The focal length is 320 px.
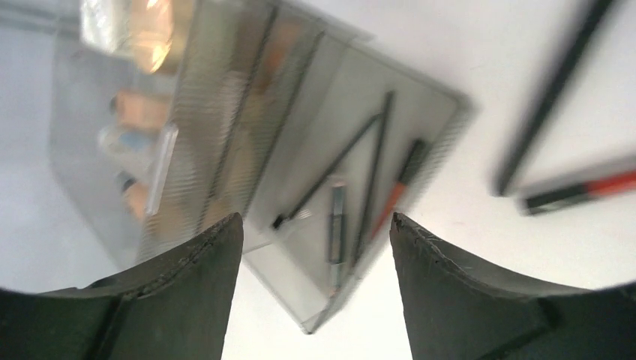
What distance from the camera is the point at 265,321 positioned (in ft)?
1.36

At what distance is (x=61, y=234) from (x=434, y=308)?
515 millimetres

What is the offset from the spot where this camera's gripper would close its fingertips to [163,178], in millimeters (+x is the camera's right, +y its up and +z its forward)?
(-101, 20, 61)

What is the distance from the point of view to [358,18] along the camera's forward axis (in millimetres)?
284

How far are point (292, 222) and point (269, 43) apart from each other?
0.20 meters

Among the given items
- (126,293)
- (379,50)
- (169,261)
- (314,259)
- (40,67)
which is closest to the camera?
(126,293)

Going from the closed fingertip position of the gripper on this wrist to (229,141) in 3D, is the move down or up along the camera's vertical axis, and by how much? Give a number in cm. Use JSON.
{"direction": "up", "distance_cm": 4.8}

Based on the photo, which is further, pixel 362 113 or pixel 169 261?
pixel 362 113

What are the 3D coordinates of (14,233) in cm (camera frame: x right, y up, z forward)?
(-38.1, -6.6, 39.9)

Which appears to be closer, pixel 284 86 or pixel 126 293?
pixel 126 293

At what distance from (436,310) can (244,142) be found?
7.95 inches

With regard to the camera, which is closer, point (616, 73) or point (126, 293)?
point (126, 293)

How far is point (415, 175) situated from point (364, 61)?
0.359 feet

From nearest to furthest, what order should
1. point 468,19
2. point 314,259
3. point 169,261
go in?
point 169,261 → point 468,19 → point 314,259

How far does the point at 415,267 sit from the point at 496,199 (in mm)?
158

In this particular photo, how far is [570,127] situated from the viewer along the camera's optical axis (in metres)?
0.20

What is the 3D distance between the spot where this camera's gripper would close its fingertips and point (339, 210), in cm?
15.9

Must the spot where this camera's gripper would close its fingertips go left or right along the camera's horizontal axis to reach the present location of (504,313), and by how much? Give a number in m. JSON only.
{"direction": "right", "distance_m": 0.034}

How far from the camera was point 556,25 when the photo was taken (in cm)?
20.1

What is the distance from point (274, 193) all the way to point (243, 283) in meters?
0.15

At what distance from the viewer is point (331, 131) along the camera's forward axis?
314mm

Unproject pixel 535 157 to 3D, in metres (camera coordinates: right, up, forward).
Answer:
(0.146, 0.016, 0.216)

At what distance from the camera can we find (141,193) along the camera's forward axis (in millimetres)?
264

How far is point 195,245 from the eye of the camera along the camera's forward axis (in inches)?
4.01

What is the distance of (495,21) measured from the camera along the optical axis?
0.724 feet

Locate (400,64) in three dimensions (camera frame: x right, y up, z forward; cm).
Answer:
(6.7, 9.7, 26.5)

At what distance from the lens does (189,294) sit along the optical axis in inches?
3.43
